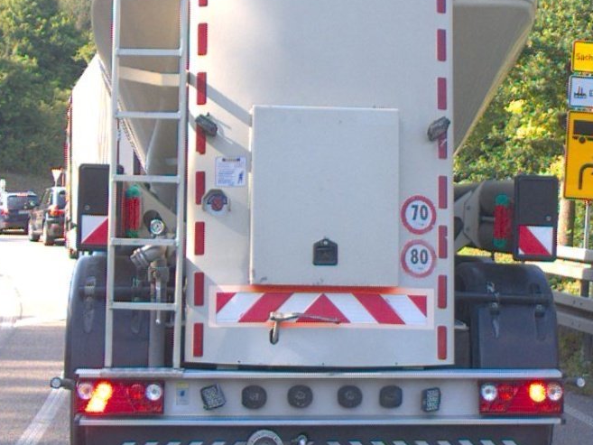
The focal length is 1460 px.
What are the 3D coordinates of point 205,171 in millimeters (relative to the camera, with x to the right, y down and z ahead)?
(-456, -241, 7301)

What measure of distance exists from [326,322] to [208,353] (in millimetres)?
591

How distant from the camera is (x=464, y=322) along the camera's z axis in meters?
8.00

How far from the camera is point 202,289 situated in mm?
7211

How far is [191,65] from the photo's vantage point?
7713 mm

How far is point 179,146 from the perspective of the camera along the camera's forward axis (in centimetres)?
839

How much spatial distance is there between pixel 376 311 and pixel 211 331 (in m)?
0.82

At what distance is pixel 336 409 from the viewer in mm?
7183

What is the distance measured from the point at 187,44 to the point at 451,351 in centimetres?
202

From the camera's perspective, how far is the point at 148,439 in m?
7.10

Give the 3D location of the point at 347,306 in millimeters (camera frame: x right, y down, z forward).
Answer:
(254, 390, 7119)

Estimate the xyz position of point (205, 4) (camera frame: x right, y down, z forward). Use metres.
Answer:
(-0.46, -1.06, 7.40)

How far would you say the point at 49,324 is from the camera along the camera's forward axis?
18678 mm

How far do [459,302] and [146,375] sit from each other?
2084mm

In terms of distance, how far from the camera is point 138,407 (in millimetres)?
7030

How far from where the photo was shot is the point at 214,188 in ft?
24.0
